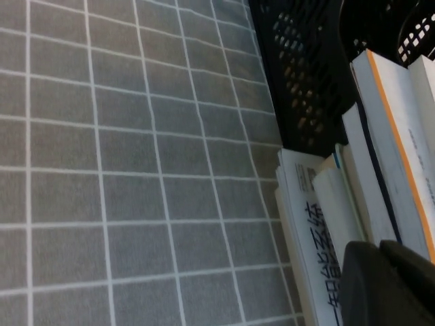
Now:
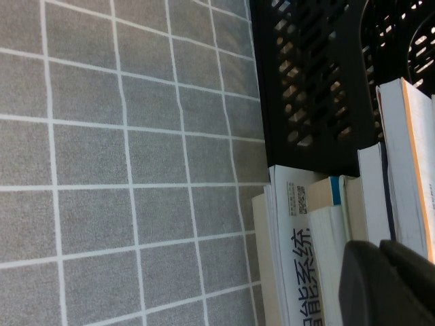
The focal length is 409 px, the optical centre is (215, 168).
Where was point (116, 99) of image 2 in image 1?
[146, 113]
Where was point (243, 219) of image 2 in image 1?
[266, 207]
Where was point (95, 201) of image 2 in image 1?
[131, 185]
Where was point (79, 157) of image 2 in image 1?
[118, 153]
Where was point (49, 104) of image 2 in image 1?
[93, 115]
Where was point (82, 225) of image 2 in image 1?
[121, 202]
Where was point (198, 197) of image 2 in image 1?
[221, 188]
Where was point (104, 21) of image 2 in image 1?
[135, 60]
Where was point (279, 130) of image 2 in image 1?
[291, 131]
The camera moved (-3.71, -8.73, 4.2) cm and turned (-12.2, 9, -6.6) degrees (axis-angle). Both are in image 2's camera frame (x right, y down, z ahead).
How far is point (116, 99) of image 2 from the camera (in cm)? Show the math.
Match in image 1: (146, 113)
Lens distortion: small
Without the rotation = (146, 113) rotated by (12.2, -9, 6.6) degrees = (84, 4)
Parallax in y = 4 - 99 = -95 px
Pixels from centre = 4 - 168 = -164 px
Depth = (focal length × move down - pixels from centre × move ahead) / parallax = (409 × (-8.73) - (-164) × 4.2) / (-95) = (-3570.57 - (-688.8)) / (-95) = -2881.77 / (-95) = 30.3 cm
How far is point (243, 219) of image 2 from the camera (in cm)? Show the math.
Match in image 1: (266, 207)
Lens distortion: small
Without the rotation = (266, 207) rotated by (12.2, -9, 6.6) degrees = (202, 121)
Parallax in y = 121 - 219 = -98 px
Pixels from centre = 121 - 168 = -47 px
Depth = (focal length × move down - pixels from centre × move ahead) / parallax = (409 × (-8.73) - (-47) × 4.2) / (-98) = (-3570.57 - (-197.4)) / (-98) = -3373.17 / (-98) = 34.4 cm
